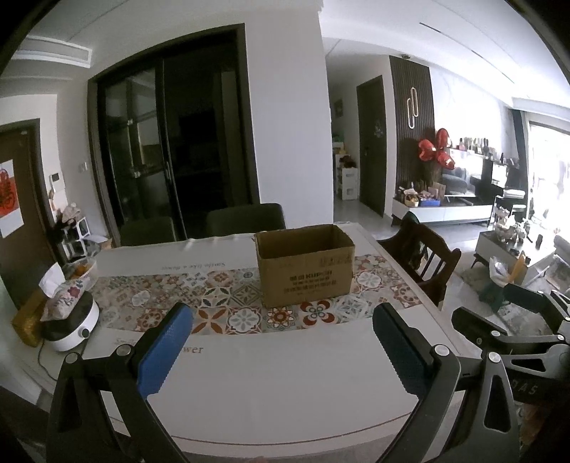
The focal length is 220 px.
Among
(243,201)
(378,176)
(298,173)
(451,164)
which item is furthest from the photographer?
(378,176)

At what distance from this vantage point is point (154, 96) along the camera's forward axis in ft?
4.261

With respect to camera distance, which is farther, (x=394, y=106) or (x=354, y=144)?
(x=354, y=144)

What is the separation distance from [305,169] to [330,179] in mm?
219

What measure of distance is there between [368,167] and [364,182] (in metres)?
0.302

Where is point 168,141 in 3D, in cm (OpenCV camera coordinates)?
(-94.9, -84.1, 151.1)

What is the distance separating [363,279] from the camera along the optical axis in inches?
24.02

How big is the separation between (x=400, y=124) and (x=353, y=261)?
2.535 m

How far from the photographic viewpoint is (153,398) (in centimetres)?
29.5

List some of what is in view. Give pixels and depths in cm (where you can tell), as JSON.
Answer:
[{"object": "open box", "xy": [306, 271], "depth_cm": 49.9}, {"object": "tissue pack", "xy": [62, 297]}, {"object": "patterned runner", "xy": [200, 303], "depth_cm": 57.0}]

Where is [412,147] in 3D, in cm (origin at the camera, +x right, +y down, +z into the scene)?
(165.0, -120.8, 223.8)

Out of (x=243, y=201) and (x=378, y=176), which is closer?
(x=243, y=201)

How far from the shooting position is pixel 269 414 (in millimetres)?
289

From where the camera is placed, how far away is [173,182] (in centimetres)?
165.6

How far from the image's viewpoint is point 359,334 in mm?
432

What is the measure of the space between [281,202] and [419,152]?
2.013 m

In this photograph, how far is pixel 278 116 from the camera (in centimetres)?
140.9

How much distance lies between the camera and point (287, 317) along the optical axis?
50.8cm
